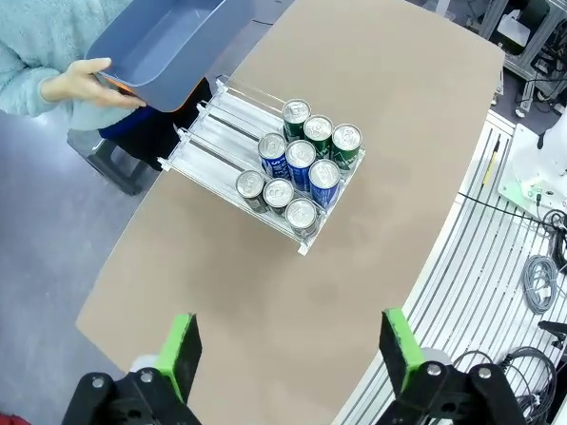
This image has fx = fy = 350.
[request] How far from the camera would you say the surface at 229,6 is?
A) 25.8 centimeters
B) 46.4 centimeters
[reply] B
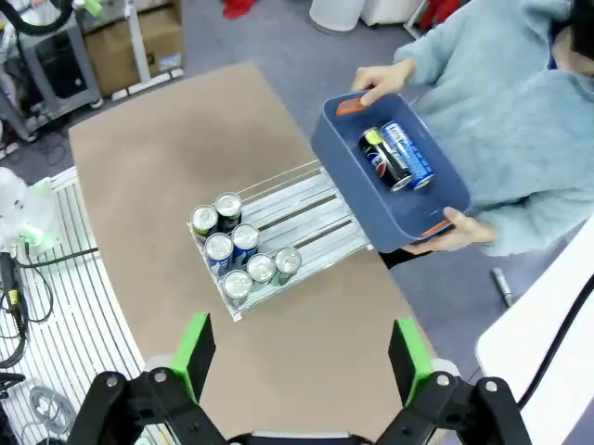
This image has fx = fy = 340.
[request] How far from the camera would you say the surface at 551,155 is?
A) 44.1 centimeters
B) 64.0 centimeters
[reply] A
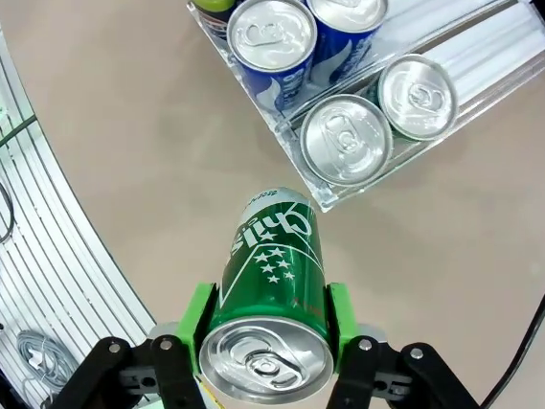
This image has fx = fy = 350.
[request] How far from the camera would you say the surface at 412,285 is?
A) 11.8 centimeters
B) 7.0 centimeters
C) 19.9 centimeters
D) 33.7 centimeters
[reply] D
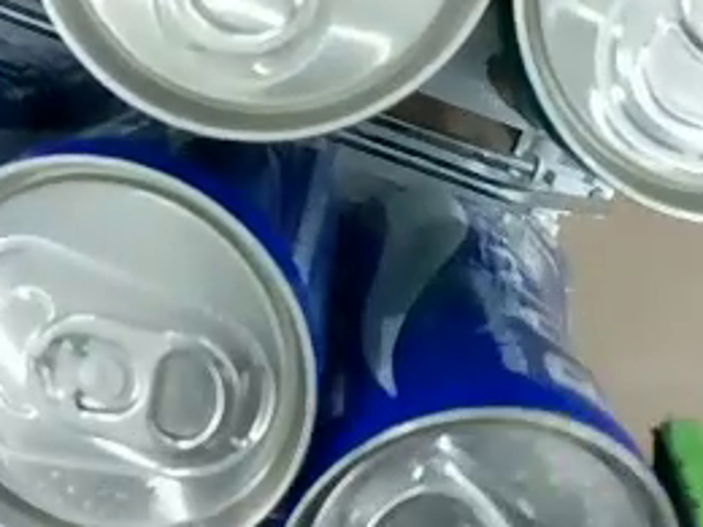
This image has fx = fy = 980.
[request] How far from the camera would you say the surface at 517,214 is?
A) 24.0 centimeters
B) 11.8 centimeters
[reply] A
